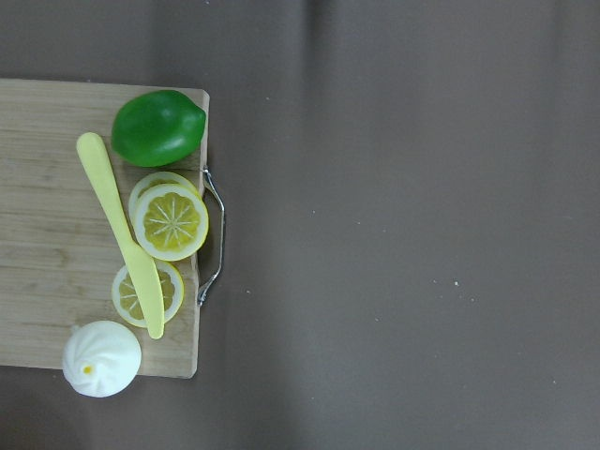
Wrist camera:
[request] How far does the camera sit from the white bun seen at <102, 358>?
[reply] Roughly 32.4cm from the viewpoint.
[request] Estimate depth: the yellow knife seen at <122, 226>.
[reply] Depth: 34.3cm.
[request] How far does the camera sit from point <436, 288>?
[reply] Around 36.8cm.
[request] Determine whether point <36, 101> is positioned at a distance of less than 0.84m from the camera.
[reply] Yes
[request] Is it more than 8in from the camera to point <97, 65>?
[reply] Yes
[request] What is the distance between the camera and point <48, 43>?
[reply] Point <48, 43> sits about 35.7cm away.
